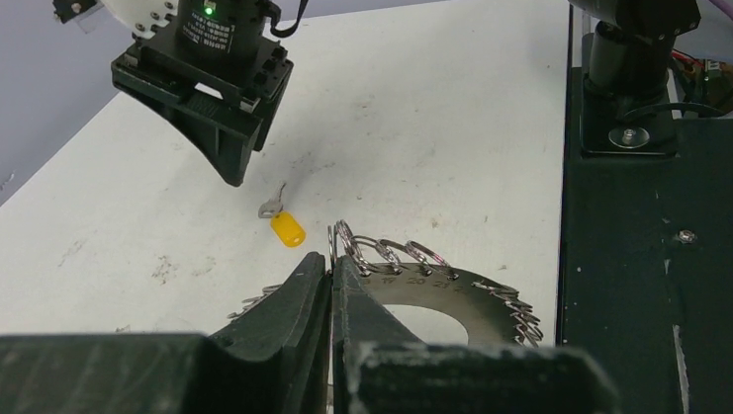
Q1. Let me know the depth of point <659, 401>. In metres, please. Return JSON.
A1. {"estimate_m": 0.248}

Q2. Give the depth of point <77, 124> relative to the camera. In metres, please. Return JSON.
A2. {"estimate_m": 0.690}

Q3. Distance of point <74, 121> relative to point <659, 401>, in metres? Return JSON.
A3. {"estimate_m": 0.836}

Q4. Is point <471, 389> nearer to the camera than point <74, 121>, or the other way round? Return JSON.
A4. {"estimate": "point <471, 389>"}

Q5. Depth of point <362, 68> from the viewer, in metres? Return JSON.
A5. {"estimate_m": 0.580}

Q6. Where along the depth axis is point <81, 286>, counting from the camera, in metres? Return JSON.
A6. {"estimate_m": 0.425}

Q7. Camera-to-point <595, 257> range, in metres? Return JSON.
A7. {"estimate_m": 0.318}

